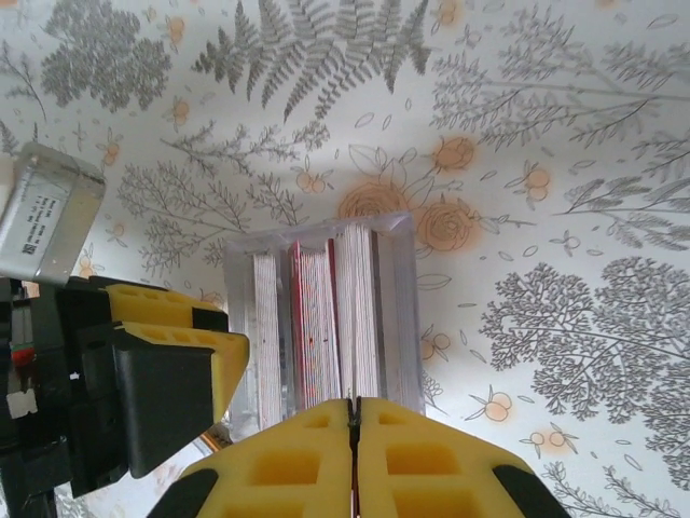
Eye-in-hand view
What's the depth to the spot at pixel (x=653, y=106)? Approx. 202 mm
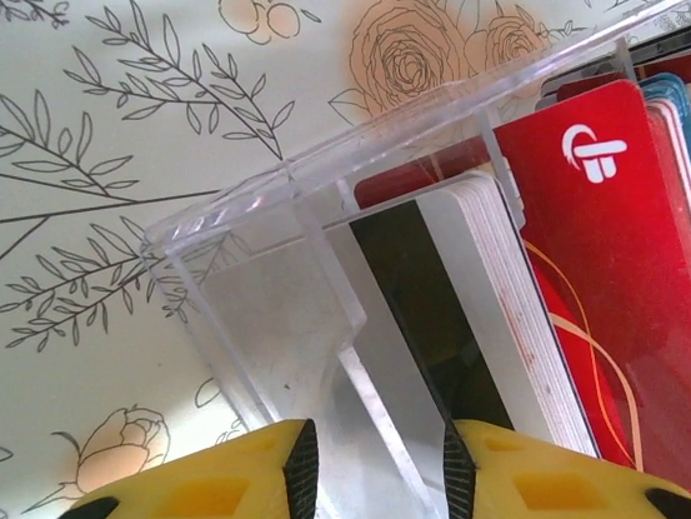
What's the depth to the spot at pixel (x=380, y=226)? Approx. 81 mm
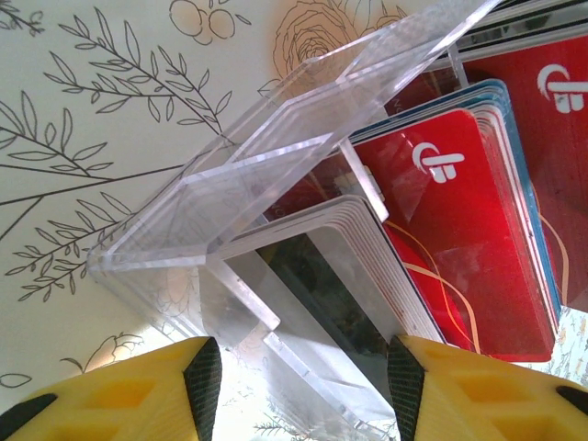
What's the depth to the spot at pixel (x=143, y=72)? Approx. 93 mm
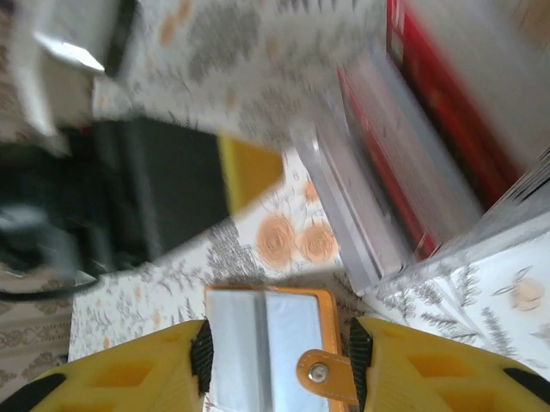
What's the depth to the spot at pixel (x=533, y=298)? Approx. 149 mm
